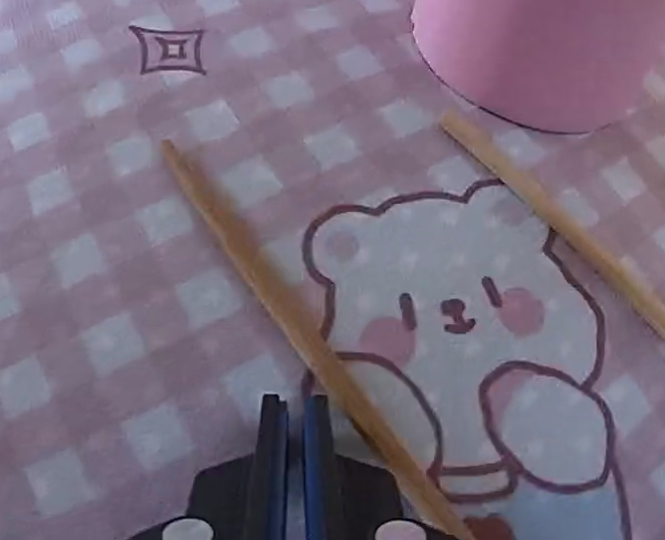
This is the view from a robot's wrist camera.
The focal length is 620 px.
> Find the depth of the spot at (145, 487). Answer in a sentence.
The camera is 11.6 cm from the spot at (145, 487).
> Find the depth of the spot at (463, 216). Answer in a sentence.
The camera is 15.4 cm from the spot at (463, 216).
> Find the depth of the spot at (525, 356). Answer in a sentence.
The camera is 13.7 cm from the spot at (525, 356).
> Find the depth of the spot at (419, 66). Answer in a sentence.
The camera is 17.9 cm from the spot at (419, 66).
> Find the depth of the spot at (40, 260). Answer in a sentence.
The camera is 13.8 cm from the spot at (40, 260).
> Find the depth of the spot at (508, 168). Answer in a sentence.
The camera is 16.2 cm from the spot at (508, 168).
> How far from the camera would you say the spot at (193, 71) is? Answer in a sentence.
It's 17.1 cm away.
